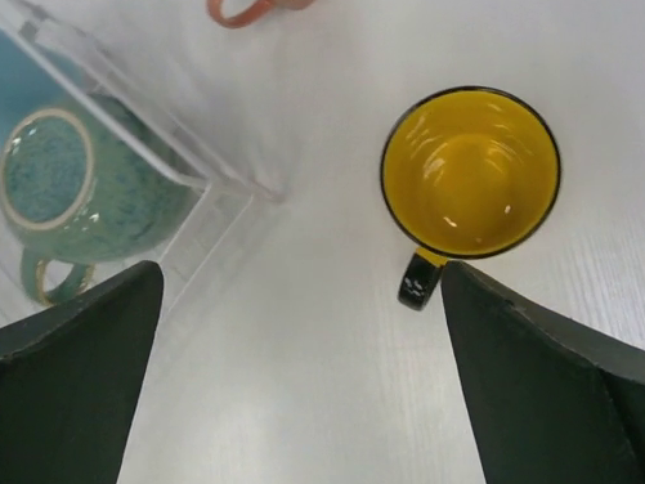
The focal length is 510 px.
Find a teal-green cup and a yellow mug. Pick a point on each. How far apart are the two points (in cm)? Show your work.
Teal-green cup: at (83, 200), depth ≈ 27.4 cm
Yellow mug: at (471, 165), depth ≈ 32.7 cm
Gap across the image ≈ 23.0 cm
Depth gap = 32.7 - 27.4 = 5.3 cm
Distance = sqrt(gap across the image^2 + depth gap^2) = sqrt(23.0^2 + 5.3^2) = 23.6 cm
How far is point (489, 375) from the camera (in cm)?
11.0
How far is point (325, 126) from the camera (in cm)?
37.1
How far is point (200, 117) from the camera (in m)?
0.408
